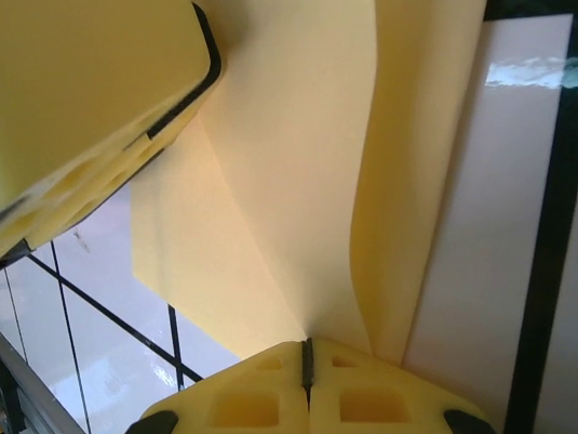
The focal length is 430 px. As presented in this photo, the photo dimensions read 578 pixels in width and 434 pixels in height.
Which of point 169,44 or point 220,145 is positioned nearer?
point 169,44

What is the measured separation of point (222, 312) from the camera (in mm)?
116

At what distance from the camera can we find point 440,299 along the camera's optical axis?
7.2 cm

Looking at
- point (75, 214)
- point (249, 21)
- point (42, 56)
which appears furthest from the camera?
point (75, 214)

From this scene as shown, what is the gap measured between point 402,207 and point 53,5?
0.06 metres

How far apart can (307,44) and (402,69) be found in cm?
1.8

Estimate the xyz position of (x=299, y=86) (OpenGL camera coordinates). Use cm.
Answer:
(0.2, 2.3, -7.6)

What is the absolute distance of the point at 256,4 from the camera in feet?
0.25

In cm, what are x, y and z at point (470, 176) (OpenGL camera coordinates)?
(2.7, 0.6, -6.3)

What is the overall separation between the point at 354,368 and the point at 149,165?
0.263 feet

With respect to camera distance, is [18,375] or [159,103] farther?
[18,375]

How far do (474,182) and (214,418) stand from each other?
5.3 cm

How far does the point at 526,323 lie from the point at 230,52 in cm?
7.1

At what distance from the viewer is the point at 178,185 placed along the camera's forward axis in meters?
0.11

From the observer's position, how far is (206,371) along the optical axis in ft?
0.43

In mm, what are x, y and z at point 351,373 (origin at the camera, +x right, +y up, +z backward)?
(11, -27, -74)

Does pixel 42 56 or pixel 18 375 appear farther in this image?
pixel 18 375

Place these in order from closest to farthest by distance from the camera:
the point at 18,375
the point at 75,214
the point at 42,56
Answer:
1. the point at 42,56
2. the point at 75,214
3. the point at 18,375

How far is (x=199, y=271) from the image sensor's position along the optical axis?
118 millimetres

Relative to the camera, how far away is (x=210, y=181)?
10.3 centimetres

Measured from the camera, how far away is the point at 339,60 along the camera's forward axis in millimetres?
69

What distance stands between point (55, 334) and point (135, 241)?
13.4cm

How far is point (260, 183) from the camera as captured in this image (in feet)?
0.29
